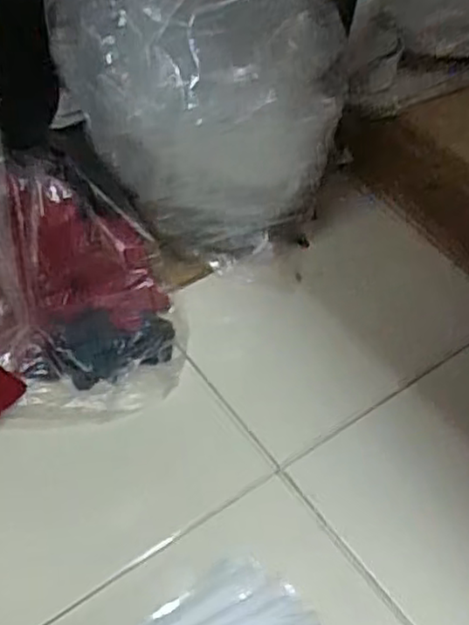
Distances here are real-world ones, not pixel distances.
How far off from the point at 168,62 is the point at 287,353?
1.075 ft

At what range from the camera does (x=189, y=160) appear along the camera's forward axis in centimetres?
64.9

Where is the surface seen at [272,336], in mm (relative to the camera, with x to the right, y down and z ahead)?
(38, 28, 752)

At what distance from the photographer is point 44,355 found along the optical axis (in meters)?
0.606

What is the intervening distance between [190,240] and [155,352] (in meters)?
0.143

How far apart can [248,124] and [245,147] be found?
2.6 cm

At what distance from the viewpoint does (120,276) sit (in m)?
0.665

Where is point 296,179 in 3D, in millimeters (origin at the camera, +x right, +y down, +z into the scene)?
(55, -120, 666)

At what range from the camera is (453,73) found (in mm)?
1004

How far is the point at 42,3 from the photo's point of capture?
71.1cm

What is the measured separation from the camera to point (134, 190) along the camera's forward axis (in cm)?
69.1

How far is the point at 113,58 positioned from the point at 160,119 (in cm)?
6.0

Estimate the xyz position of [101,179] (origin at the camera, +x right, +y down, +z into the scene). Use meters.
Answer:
(-0.133, -0.129, 0.694)

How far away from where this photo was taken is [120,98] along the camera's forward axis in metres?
0.611

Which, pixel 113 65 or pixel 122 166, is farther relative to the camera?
pixel 122 166

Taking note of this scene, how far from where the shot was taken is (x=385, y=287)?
2.416 feet

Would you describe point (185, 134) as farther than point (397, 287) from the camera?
No

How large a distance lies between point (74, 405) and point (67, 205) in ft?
0.597

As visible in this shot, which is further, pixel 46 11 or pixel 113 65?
pixel 46 11

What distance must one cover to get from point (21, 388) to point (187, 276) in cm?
22.1

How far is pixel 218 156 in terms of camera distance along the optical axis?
0.646 metres
